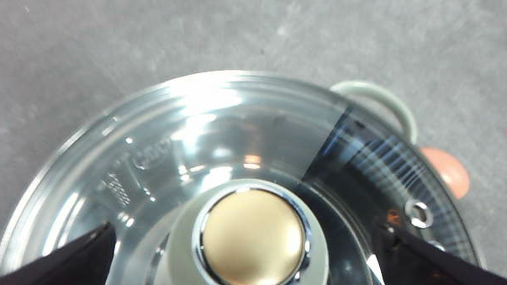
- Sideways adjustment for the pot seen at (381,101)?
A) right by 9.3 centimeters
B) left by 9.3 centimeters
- A) right by 9.3 centimeters
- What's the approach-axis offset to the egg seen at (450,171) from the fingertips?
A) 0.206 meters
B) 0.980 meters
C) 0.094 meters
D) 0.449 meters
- A) 0.206 meters
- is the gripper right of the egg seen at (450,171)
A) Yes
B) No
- B) No
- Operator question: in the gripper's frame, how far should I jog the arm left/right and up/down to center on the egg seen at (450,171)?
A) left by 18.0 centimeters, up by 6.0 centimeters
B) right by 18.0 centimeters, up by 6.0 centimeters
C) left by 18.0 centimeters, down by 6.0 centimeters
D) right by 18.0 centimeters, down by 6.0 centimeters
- D) right by 18.0 centimeters, down by 6.0 centimeters
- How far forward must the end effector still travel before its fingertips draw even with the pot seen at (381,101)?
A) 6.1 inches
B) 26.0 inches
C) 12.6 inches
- A) 6.1 inches
